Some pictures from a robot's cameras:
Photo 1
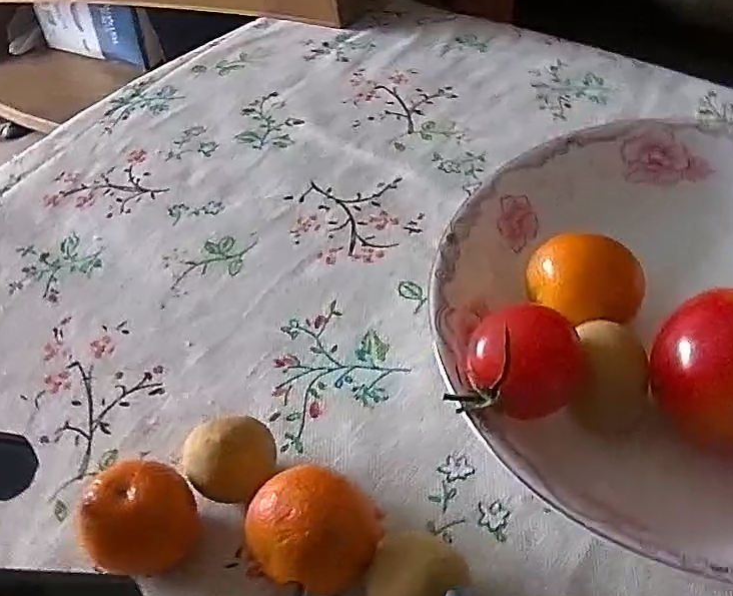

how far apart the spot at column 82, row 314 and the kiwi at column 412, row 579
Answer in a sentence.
It comes to 0.169 m.

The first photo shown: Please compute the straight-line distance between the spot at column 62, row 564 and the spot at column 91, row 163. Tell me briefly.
Somewhere around 0.208 m.

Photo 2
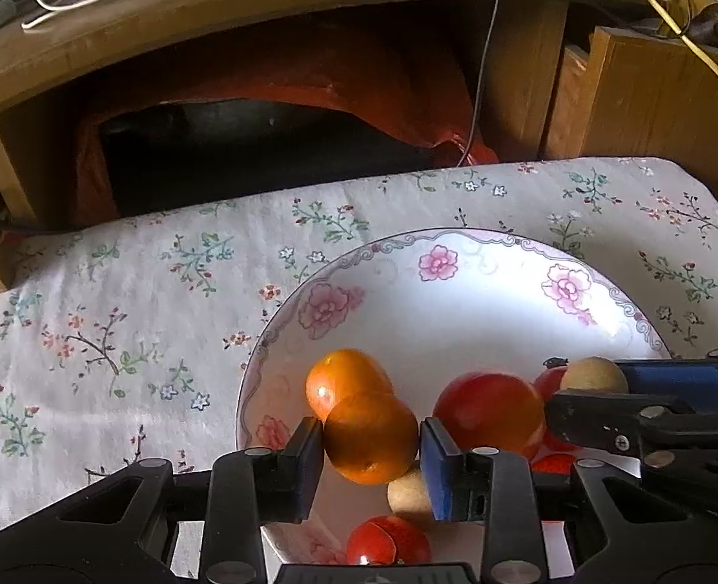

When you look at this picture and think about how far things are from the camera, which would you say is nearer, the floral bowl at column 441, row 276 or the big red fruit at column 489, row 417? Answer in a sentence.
That would be the big red fruit.

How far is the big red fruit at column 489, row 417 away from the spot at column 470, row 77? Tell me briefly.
0.412 m

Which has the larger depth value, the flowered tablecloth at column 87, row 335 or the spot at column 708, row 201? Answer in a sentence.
The spot at column 708, row 201 is more distant.

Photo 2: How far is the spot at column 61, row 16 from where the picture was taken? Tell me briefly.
Maybe 0.251 m.

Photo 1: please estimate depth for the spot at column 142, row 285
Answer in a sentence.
It's roughly 0.277 m from the lens.

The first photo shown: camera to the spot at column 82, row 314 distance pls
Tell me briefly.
About 0.269 m from the camera.

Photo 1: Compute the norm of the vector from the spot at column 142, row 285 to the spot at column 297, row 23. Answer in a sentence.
The distance is about 0.235 m.

